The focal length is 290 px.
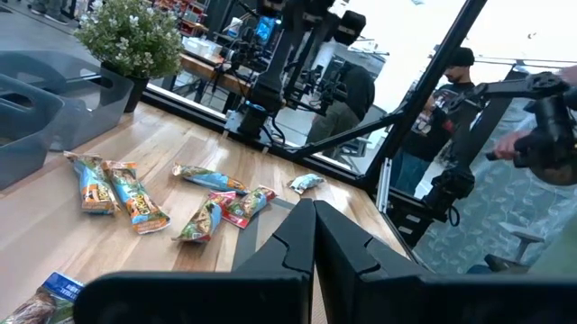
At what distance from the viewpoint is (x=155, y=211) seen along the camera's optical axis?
1.127 ft

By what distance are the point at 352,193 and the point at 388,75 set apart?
326.0cm

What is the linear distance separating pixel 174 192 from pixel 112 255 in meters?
0.15

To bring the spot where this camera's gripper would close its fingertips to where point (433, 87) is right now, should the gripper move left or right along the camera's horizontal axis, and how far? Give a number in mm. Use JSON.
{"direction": "right", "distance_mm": 346}

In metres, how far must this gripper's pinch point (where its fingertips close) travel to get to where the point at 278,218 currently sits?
0.38

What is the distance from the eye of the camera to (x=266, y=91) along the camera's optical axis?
697mm

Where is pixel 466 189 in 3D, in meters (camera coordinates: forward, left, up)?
(0.822, -0.498, -0.070)

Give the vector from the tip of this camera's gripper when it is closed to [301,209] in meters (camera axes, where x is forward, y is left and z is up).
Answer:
(-0.016, 0.007, 0.005)

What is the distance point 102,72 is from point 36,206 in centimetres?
29.5

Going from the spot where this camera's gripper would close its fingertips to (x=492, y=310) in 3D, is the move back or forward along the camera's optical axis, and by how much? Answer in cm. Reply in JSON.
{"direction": "back", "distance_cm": 7.4}

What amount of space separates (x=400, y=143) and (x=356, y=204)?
0.23m

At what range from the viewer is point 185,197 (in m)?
0.43

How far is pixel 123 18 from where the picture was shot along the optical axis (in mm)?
482

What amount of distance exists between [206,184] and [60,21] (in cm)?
417.9

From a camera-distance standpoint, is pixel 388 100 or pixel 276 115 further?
pixel 388 100

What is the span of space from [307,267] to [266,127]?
712 millimetres

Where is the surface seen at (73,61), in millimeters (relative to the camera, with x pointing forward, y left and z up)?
(493, 372, 177)

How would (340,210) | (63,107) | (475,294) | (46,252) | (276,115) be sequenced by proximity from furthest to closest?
1. (276,115)
2. (340,210)
3. (63,107)
4. (46,252)
5. (475,294)

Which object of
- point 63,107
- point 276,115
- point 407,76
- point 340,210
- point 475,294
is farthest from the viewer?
point 407,76

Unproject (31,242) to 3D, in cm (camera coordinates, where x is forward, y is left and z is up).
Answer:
(26.3, 23.6, -7.1)

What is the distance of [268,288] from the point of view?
3.4 cm

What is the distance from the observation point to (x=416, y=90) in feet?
2.44

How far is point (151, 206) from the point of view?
34.5 centimetres

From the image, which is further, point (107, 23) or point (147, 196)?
point (107, 23)

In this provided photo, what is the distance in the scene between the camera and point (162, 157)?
501 millimetres

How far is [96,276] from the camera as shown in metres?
0.26

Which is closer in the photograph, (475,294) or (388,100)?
(475,294)
